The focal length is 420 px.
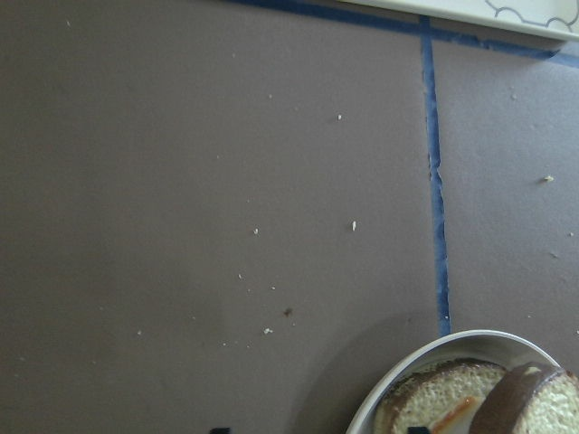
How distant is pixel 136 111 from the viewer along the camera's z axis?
9.04 inches

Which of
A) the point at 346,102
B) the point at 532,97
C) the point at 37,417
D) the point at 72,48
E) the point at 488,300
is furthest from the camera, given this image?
the point at 532,97

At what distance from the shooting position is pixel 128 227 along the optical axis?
222mm

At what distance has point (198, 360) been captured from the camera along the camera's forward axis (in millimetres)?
227

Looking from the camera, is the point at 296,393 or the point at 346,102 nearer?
the point at 296,393

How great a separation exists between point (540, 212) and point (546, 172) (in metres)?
0.034

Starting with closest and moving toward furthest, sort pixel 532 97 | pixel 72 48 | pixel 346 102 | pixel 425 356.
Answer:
1. pixel 72 48
2. pixel 425 356
3. pixel 346 102
4. pixel 532 97

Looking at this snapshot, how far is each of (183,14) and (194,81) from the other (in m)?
0.041

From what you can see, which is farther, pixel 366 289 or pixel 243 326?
pixel 366 289

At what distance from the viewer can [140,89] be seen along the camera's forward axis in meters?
0.232

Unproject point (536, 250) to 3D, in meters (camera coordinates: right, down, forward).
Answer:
(0.189, 0.023, 0.322)

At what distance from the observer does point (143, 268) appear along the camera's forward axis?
222 mm

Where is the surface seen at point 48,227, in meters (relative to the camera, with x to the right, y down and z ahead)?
(-0.120, 0.004, 0.209)

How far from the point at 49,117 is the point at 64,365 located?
12.5 cm

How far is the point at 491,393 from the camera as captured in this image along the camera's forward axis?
8.63 inches

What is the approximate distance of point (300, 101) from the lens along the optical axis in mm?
265

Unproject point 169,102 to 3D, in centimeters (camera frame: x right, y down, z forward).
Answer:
(-6.8, -6.6, 23.7)

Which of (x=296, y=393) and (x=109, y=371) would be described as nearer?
(x=109, y=371)

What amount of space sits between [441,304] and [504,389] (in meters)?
0.076

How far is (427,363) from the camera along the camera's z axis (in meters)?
0.253

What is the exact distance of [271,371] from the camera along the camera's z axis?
24.0 cm

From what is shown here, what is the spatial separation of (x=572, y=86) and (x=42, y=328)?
42.5 cm

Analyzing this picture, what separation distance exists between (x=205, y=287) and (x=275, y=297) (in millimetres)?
41
